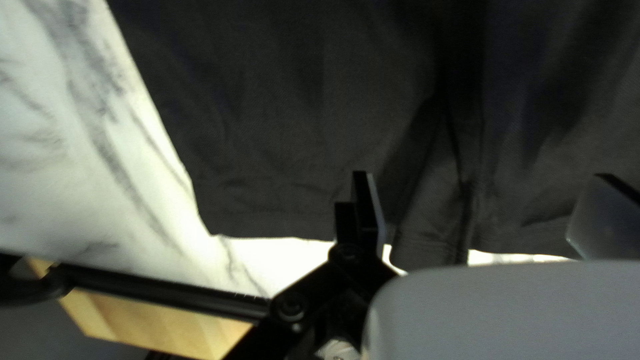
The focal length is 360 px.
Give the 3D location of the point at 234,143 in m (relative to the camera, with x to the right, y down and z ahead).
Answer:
(-0.051, -0.026, 0.211)

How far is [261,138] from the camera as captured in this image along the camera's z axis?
0.671ft

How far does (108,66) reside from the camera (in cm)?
20.3

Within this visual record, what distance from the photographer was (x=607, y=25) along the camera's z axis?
0.450ft

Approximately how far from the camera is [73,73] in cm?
21.0

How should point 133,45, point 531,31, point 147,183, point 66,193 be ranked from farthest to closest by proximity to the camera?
point 66,193
point 147,183
point 133,45
point 531,31

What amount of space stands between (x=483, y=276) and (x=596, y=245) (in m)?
0.089

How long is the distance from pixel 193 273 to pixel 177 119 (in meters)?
0.152

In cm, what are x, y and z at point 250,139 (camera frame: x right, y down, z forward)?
(-4.1, -2.8, 20.7)

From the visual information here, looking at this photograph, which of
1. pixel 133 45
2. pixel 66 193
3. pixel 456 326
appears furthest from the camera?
pixel 66 193

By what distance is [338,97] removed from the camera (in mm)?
179

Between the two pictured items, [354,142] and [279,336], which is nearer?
[279,336]

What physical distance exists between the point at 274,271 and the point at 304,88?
15.5 cm

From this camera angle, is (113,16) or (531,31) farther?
(113,16)

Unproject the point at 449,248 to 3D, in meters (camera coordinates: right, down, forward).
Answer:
(0.071, 0.033, 0.202)

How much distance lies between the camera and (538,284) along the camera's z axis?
0.072 metres

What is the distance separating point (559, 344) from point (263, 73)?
16.2cm

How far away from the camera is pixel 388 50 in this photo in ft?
0.526

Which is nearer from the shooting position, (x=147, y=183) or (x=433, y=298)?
(x=433, y=298)

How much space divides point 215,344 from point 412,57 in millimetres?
367

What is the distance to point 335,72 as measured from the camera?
0.172 metres

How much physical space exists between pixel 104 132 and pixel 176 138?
57 mm

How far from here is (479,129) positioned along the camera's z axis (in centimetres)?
17.1
